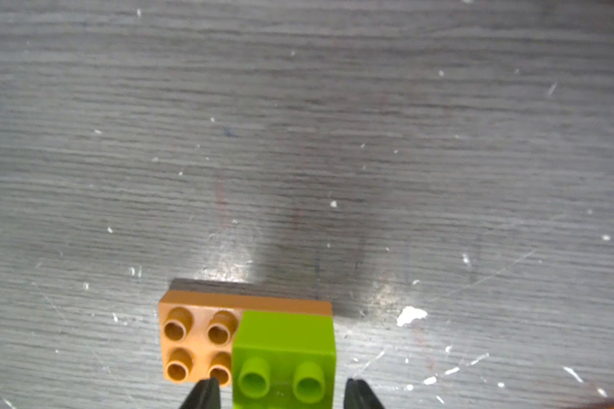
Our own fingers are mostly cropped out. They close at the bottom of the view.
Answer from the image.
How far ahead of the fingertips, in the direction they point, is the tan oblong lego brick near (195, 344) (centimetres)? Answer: 2.1 cm in the pointing direction.
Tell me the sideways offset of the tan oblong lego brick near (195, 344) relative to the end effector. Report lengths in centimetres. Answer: 3.6 cm left, approximately.
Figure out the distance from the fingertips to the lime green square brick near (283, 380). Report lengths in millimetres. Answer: 6 mm from the fingertips.
